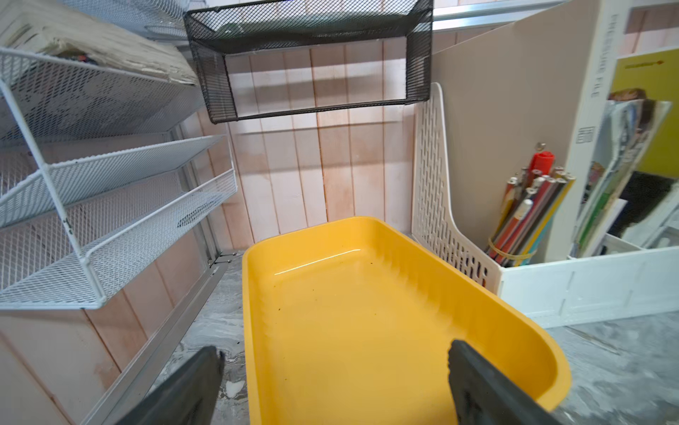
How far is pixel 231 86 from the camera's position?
47.3 cm

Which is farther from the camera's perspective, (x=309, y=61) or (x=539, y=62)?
(x=309, y=61)

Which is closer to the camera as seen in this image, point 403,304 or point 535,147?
point 535,147

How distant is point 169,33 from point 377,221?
0.42 m

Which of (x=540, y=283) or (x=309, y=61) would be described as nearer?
(x=540, y=283)

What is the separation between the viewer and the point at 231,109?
424 millimetres

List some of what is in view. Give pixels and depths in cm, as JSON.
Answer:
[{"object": "storage box", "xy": [348, 294], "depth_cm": 36.6}]

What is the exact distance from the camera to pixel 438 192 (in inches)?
15.17

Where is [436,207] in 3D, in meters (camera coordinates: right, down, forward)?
(0.171, -0.016, 0.396)

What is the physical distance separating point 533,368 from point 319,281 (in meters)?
0.28

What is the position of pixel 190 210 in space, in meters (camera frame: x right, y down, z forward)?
(-0.210, -0.010, 0.350)

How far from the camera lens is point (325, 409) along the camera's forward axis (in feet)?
0.75

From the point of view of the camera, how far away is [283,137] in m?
0.51

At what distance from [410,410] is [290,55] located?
0.54 meters

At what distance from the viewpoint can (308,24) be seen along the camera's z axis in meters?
0.34

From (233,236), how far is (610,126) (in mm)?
645

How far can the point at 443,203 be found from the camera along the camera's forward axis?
0.37 m

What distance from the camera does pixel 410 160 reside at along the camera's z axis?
52.5cm
